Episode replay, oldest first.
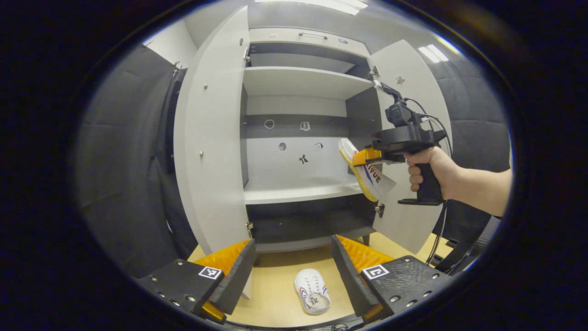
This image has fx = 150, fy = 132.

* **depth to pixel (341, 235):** 47.6 centimetres
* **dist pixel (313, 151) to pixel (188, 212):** 63.5 centimetres
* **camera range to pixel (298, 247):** 42.3 centimetres
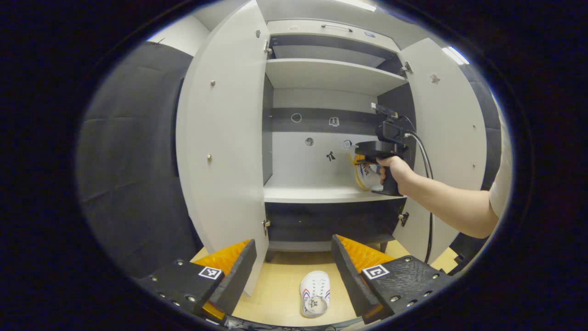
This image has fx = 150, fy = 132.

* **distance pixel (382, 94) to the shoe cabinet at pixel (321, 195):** 63.3 centimetres
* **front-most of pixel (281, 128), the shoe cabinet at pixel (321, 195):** the shoe cabinet at pixel (321, 195)
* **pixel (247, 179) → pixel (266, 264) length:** 41.7 centimetres
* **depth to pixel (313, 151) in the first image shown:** 70.6 centimetres
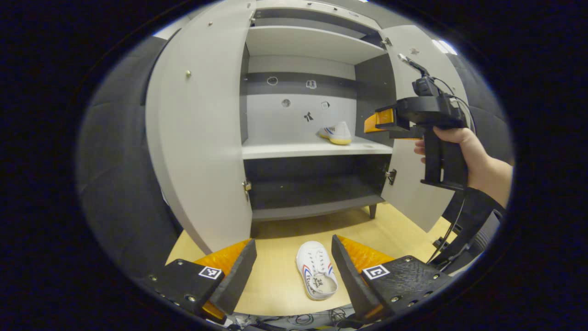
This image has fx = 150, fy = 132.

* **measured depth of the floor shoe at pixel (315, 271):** 27.7 centimetres
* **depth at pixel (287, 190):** 55.9 centimetres
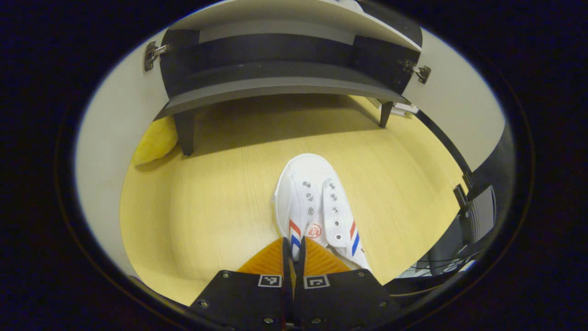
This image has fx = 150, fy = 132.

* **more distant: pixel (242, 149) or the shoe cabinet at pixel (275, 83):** pixel (242, 149)
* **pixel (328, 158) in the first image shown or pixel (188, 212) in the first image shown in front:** pixel (188, 212) in the first image shown
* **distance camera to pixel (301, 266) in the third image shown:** 30.1 centimetres
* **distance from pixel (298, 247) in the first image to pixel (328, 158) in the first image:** 49.0 centimetres
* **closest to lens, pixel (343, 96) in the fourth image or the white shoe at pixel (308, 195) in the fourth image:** the white shoe at pixel (308, 195) in the fourth image
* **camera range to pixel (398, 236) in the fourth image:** 17.4 centimetres
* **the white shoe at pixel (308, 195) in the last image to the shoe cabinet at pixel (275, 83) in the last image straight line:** 16.3 centimetres
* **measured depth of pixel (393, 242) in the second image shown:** 49.2 centimetres
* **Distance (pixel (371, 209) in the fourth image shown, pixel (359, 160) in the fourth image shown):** 10.6 centimetres
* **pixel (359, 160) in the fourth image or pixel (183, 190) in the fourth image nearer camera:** pixel (183, 190) in the fourth image
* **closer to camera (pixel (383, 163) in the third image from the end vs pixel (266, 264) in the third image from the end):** pixel (383, 163) in the third image from the end
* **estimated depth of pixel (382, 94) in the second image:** 54.1 centimetres
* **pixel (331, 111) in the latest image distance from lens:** 34.2 centimetres
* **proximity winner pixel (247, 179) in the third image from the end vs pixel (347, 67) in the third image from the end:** pixel (247, 179) in the third image from the end
